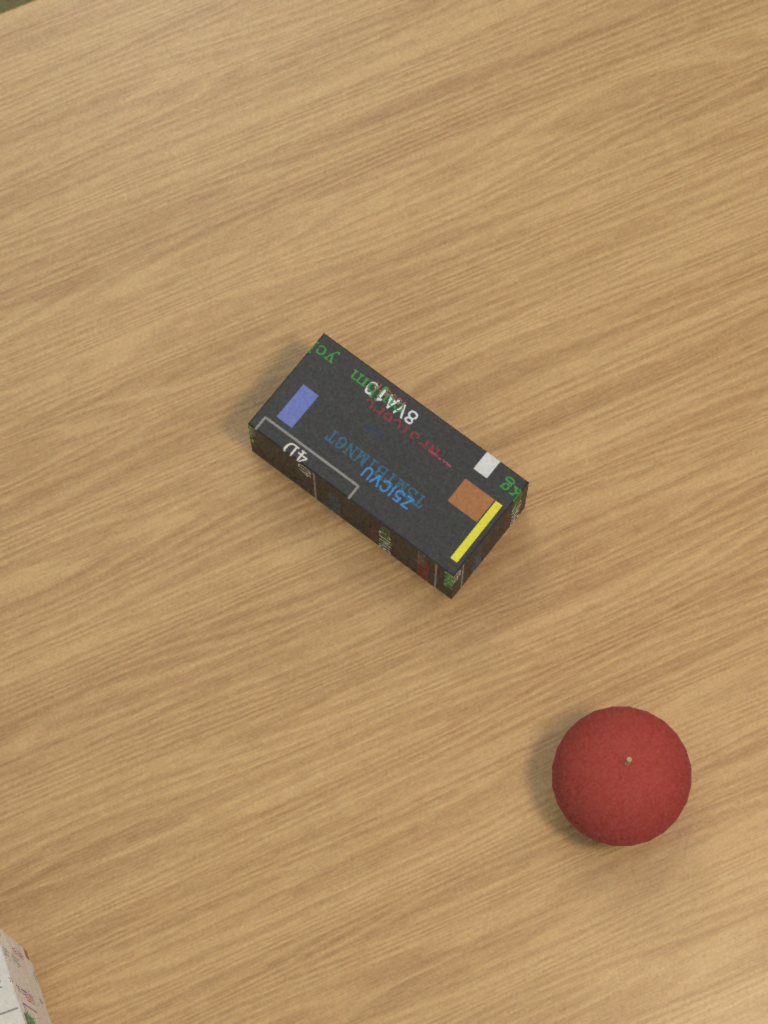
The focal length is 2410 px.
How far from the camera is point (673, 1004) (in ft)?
4.027

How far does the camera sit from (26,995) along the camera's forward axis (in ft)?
3.794

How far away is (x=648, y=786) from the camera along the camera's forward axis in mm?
1197

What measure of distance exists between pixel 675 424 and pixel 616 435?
0.033m

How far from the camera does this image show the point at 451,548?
49.22 inches

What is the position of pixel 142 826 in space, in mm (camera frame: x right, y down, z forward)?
(-126, 164, 1255)

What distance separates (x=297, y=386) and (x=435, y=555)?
118mm

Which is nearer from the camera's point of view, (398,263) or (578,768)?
(578,768)

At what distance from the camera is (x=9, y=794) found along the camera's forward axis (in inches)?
49.62

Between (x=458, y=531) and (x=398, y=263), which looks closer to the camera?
(x=458, y=531)

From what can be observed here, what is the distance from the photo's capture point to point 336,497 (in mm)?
1274

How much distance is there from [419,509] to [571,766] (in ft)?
0.514

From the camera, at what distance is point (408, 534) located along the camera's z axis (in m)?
1.252

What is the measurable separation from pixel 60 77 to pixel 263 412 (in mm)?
256

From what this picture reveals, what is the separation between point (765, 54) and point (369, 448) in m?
0.344

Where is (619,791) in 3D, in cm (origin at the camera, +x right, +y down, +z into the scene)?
(11.7, 13.8, 119.6)

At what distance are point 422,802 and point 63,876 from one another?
190mm

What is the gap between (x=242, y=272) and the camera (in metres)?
1.347

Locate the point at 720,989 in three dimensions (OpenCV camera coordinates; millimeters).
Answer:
(171, 243, 1230)

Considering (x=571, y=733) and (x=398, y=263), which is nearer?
(x=571, y=733)

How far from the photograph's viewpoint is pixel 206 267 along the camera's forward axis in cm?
134.8
